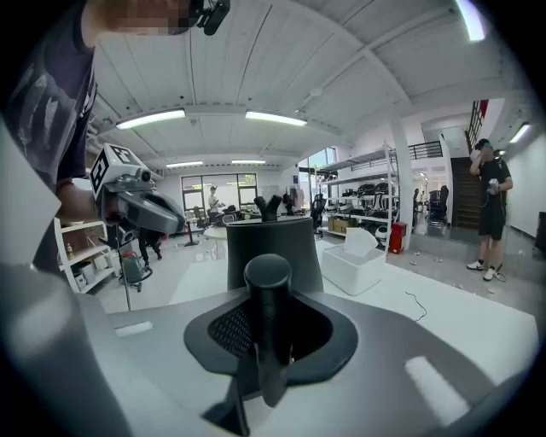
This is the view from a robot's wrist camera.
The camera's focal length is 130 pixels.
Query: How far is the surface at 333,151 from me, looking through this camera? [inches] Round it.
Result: 233in.
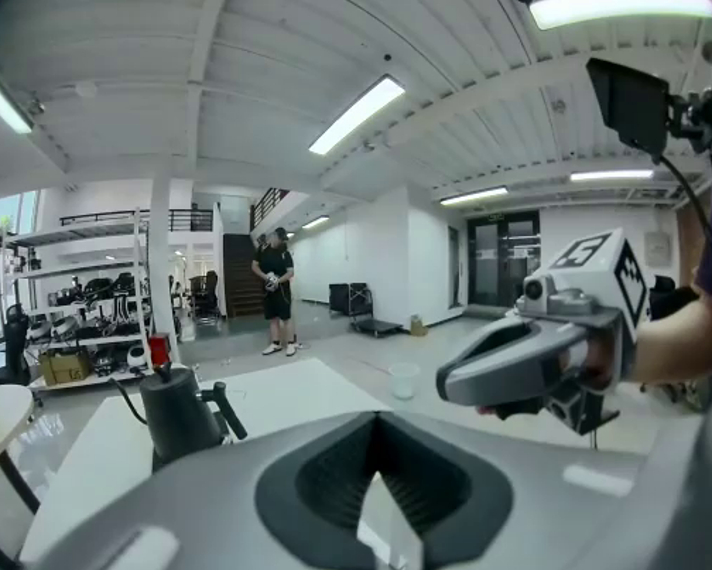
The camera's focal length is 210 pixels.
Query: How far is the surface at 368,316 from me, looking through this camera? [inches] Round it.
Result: 176in.
